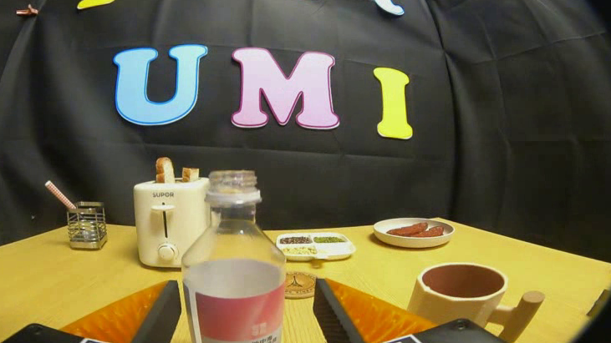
Prompt: I'm trying to figure out how much farther back the spot at <428, 236> is than the spot at <74, 342>. Any idea, in metres? No need to be exact. Leave out the unit.
Response: 0.51

Prompt: I'm trying to figure out how much farther back the spot at <439, 124> is than the spot at <130, 308>. Any idea, in metres? No need to be exact. Leave out the unit.
Response: 0.95

Prompt: I'm trying to figure out how much farther back the spot at <350, 7> is than the spot at <100, 205>. Any idea, in metres? No need to be exact. Leave out the unit.
Response: 0.47

Prompt: Next, the distance between the spot at <74, 342> and the spot at <130, 308>. Report lengths in metres. No need to be exact. Leave out the unit.
Response: 0.05

Prompt: Depth of the spot at <71, 145> from the viewer, in metres? No need to be exact. Leave out the unit.
Response: 0.60

Prompt: From the spot at <350, 7>, how far is the spot at <439, 124>, in metres? No need to be exact. Leave out the unit.
Response: 0.66

